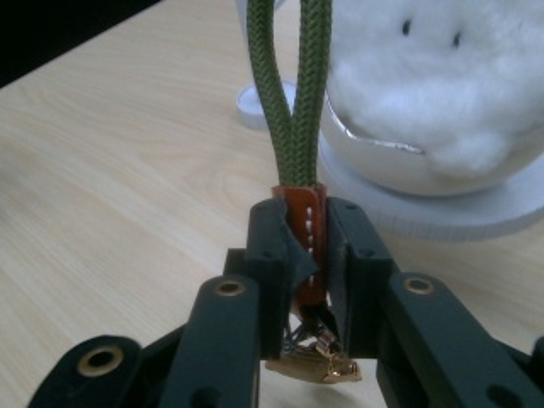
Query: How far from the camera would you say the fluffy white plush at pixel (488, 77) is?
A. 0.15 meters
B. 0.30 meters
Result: A
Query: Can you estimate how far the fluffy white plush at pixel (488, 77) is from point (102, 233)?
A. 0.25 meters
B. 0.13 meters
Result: A
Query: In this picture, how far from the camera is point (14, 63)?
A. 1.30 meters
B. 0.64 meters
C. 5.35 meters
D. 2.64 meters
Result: B
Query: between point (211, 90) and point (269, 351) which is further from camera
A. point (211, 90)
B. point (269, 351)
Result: A
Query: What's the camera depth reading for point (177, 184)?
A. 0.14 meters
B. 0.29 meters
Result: B
